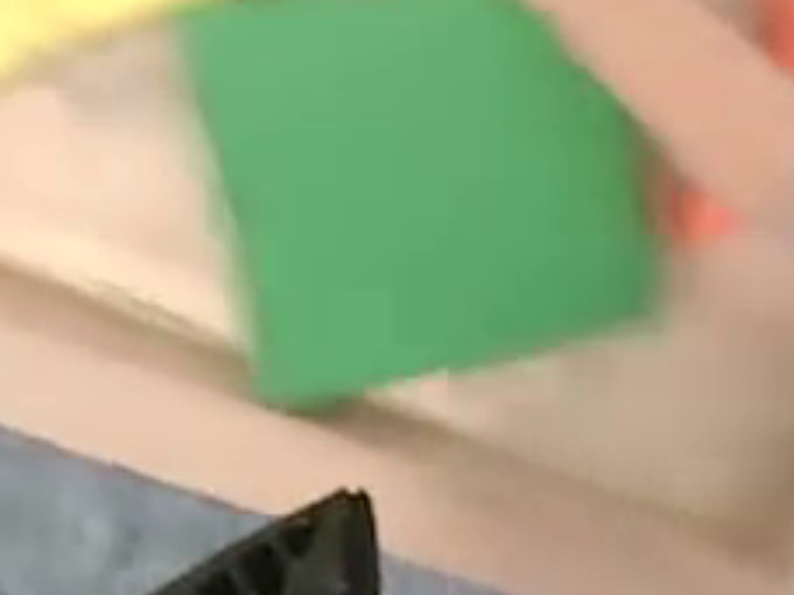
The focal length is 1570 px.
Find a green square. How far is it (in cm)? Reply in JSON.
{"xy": [435, 201], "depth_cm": 13.3}
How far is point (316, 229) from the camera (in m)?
0.13
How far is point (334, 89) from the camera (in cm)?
12.9
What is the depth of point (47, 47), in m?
0.13
